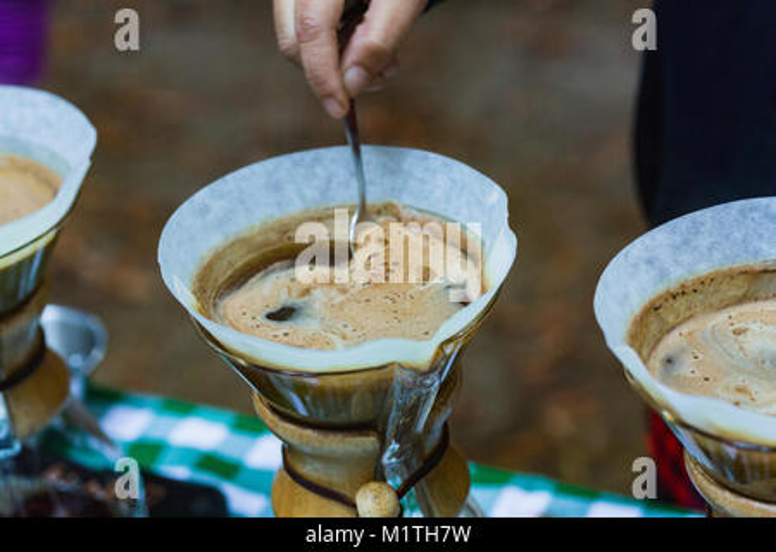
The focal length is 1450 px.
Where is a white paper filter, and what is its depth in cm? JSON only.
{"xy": [335, 188], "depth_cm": 65.2}
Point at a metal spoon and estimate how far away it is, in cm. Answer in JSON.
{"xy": [357, 171], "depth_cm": 64.1}
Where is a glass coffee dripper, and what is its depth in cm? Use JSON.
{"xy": [362, 385], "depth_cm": 54.7}
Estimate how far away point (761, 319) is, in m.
0.574
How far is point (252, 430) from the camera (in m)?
0.768
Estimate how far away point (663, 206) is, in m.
0.818
